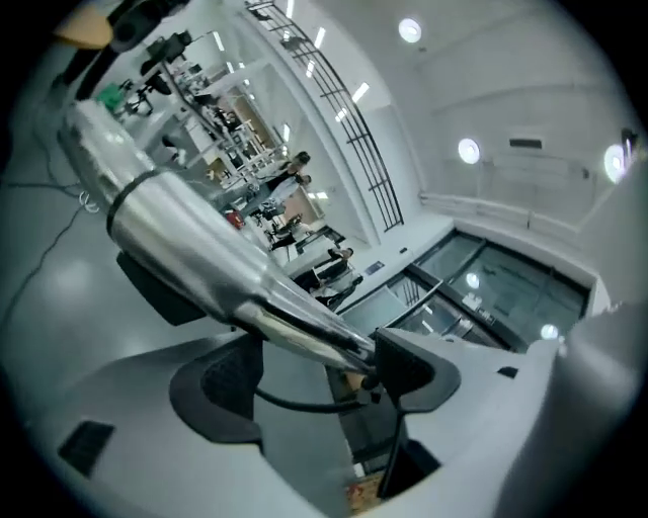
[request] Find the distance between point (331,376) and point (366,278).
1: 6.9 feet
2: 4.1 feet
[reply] 1
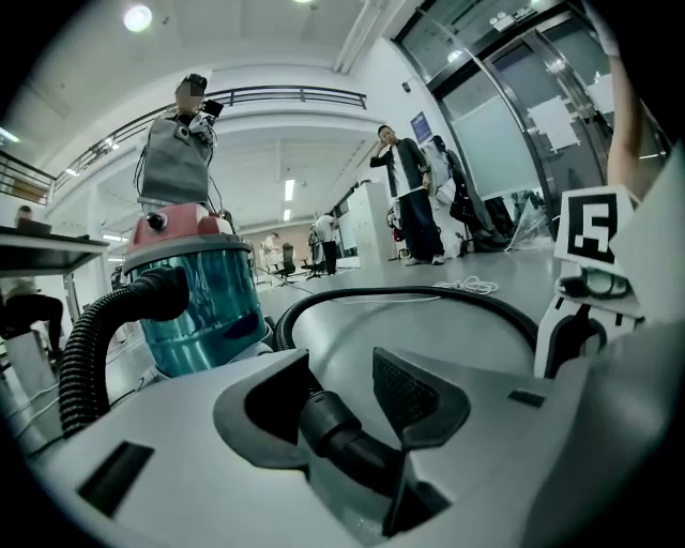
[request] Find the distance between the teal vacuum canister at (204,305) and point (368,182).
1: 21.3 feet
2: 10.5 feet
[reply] 2
